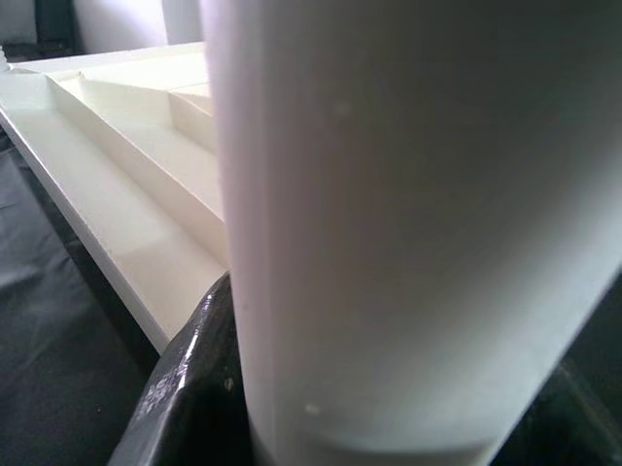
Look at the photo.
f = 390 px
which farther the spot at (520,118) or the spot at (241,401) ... The spot at (241,401)
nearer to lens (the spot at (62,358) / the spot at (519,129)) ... The spot at (519,129)
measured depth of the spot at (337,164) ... 4.7 cm
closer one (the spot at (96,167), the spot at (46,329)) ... The spot at (46,329)
